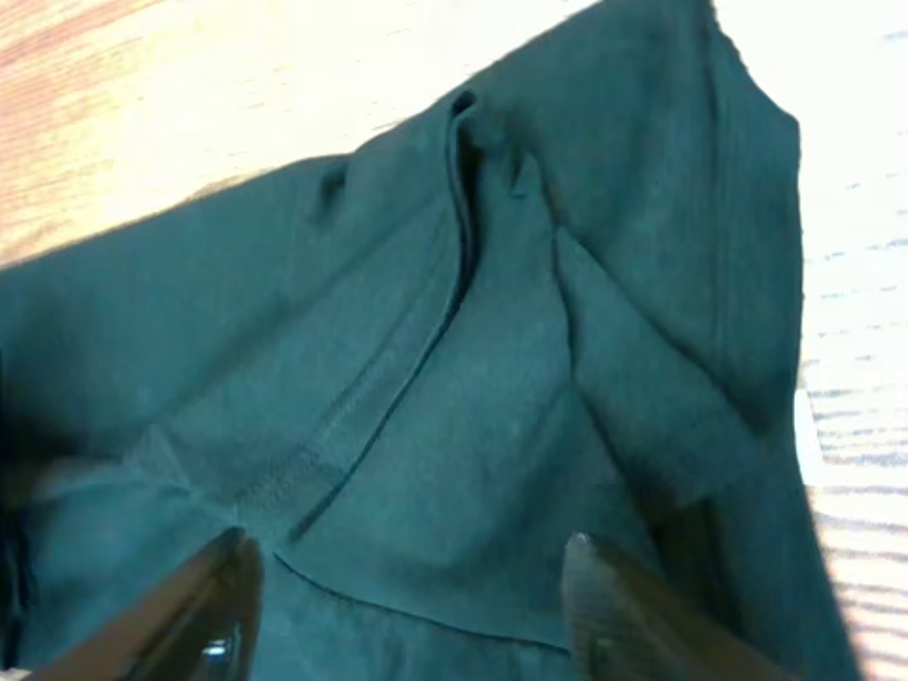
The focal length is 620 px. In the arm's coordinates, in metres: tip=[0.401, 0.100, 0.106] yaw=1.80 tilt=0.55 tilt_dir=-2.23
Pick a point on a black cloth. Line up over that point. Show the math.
Black cloth: pixel (426, 358)
Where the gripper would land: (521, 458)
Error right in the picture ~ -0.031 m
Error up in the picture ~ 0.028 m
Picture right, in the arm's axes = (cos(yaw), sin(yaw)) = (cos(1.80), sin(1.80)) = (-0.227, 0.974)
Picture up, in the arm's axes = (-sin(yaw), cos(yaw)) = (-0.974, -0.227)
Move = error right * picture right + error up * picture up = -0.031 * (-0.227, 0.974) + 0.028 * (-0.974, -0.227) = (-0.020, -0.037) m
Goal = tip + move = (0.401, 0.100) + (-0.020, -0.037) = (0.381, 0.063) m
Distance to move = sqrt((-0.020)**2 + (-0.037)**2) = 0.042 m
Lined up to begin with (within 0.02 m)? 0.042 >= 0.02, so no
